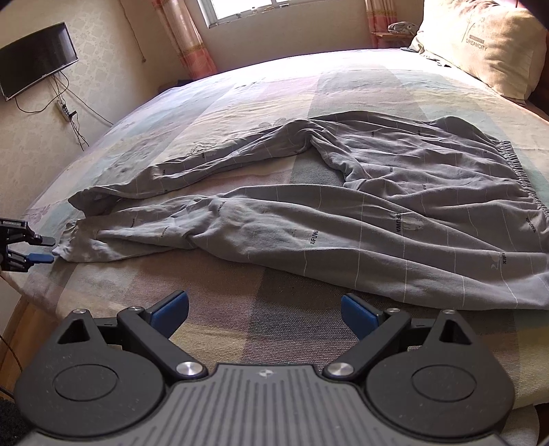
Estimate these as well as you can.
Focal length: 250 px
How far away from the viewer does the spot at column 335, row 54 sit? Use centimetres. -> Around 109.0 cm.
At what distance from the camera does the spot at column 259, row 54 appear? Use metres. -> 2.088 m, roughly.
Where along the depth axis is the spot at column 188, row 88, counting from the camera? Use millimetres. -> 1352 mm.
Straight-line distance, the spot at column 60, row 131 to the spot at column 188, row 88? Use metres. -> Close to 1.067 m.
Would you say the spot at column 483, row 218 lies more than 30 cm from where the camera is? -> No.
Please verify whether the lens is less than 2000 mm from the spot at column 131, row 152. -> Yes.
